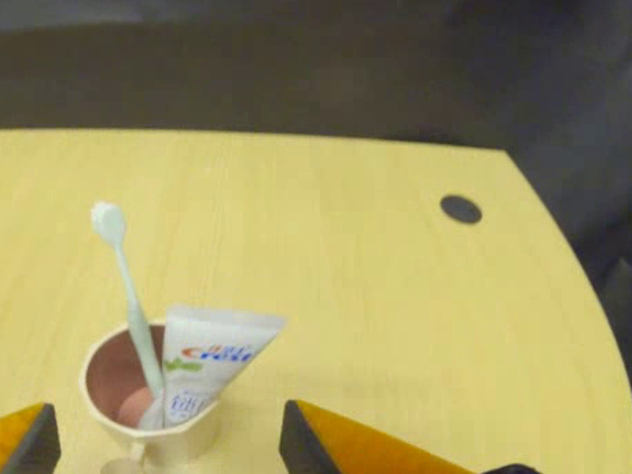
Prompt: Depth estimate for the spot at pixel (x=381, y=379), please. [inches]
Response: around 14.4 inches

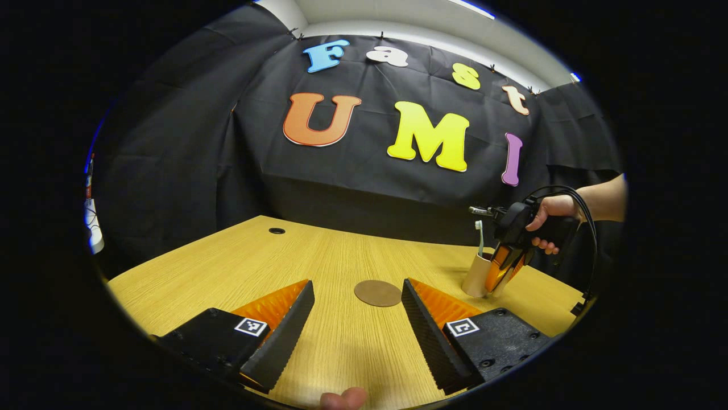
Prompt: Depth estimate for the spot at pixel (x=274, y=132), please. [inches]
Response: around 23.0 inches

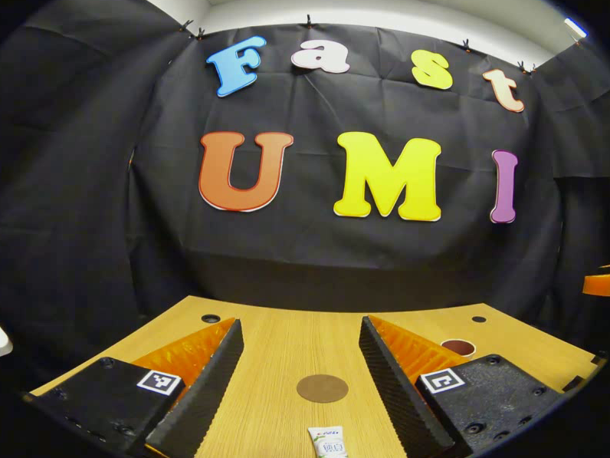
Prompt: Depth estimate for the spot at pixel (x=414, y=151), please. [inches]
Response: around 24.0 inches

